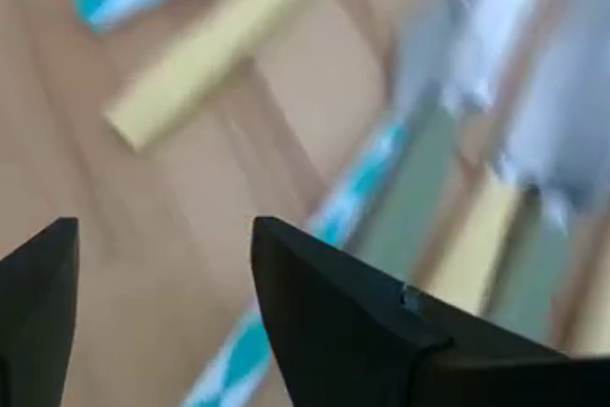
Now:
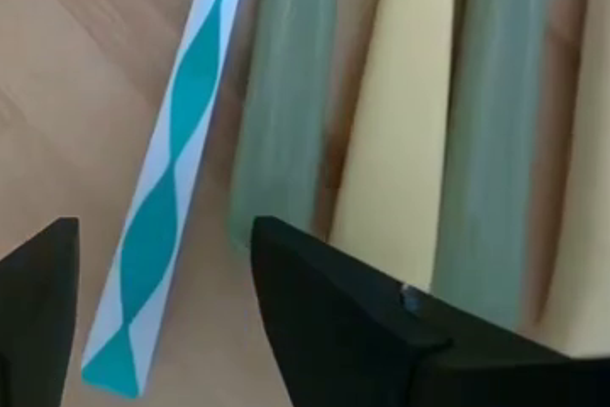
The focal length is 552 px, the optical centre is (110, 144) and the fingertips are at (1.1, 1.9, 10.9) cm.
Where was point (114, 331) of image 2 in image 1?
[211, 393]
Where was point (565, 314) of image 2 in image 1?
out of view
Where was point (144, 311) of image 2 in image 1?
[240, 381]
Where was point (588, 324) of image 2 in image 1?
out of view
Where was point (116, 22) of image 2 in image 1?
[271, 194]
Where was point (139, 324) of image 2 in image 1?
[231, 391]
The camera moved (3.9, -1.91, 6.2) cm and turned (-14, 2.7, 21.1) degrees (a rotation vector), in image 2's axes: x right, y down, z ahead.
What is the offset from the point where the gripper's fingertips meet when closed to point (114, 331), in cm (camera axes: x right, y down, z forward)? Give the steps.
Same point in image 1: (211, 393)
Lens distortion: small
Without the rotation = (211, 393) rotated by (14, -2.7, -21.1) degrees = (232, 202)
Shift in y = 202 - 331 = -129 px
Pixels from centre = 202 - 144 = 58 px
Depth = (focal length × move down - pixels from centre × move ahead) / shift = (552 × (-1.91) - 58 × 6.2) / (-129) = (-1054.32 - 359.6) / (-129) = -1413.92 / (-129) = 11.0 cm
Right of the camera = (x - centre x) × depth / focal length = (114 - 110) × 11.0 / 552 = 0.1 cm
Down from the camera = (y - centre y) × depth / focal length = (331 - 144) × 11.0 / 552 = 3.7 cm
Offset = (right, down, depth) - fingertips = (0.1, 3.7, 11.0) - (1.1, 1.9, 10.9) = (-1.0, 1.8, 0.1) cm
Would the fingertips close on that exact spot? maybe
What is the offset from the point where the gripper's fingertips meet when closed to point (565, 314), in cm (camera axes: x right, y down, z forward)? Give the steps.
Same point in image 1: out of view, so can't triangulate
Depth by eye ≈ 11.0 cm
Right of the camera = (x - centre x) × depth / focal length = (565 - 110) × 11.0 / 552 = 9.1 cm
Down from the camera = (y - centre y) × depth / focal length = (314 - 144) × 11.0 / 552 = 3.4 cm
Offset = (right, down, depth) - fingertips = (9.1, 3.4, 11.0) - (1.1, 1.9, 10.9) = (8.0, 1.5, 0.1) cm
Would the fingertips close on that exact spot? no
